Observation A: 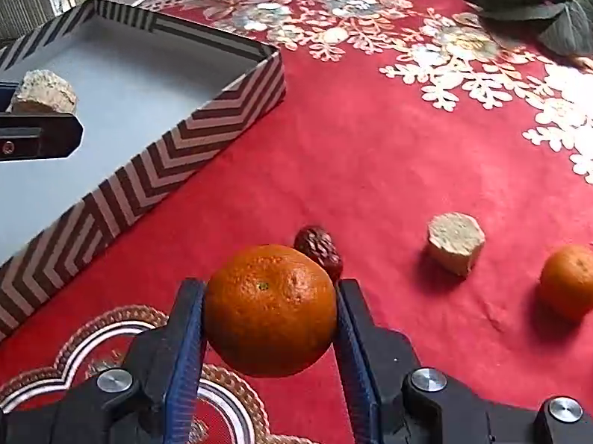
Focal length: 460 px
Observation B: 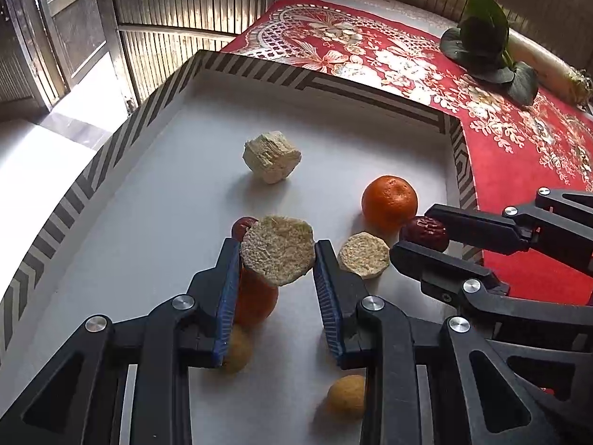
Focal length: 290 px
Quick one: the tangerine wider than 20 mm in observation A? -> Yes.
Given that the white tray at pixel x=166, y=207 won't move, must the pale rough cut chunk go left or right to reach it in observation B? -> Left.
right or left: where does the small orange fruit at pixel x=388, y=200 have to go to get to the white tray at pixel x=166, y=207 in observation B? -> Left.
